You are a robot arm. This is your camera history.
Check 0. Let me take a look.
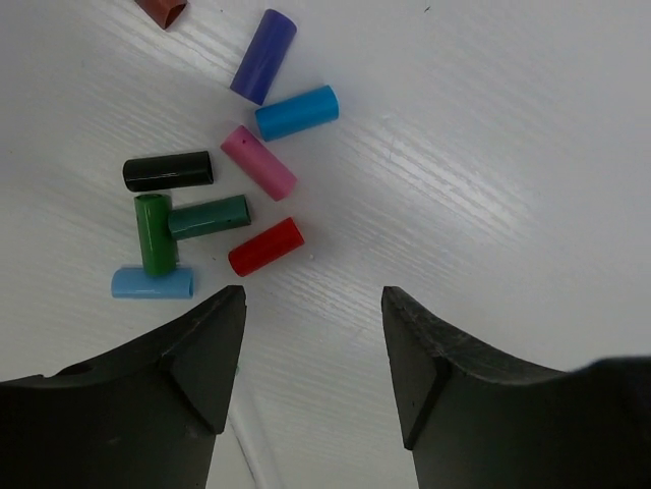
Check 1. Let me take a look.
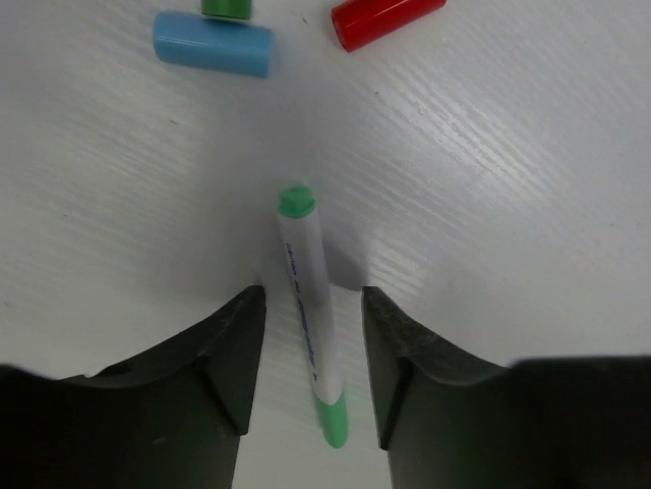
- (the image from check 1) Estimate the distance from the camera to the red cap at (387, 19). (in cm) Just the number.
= 10.6
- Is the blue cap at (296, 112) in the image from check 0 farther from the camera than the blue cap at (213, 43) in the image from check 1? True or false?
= True.
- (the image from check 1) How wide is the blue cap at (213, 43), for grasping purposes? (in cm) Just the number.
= 1.3
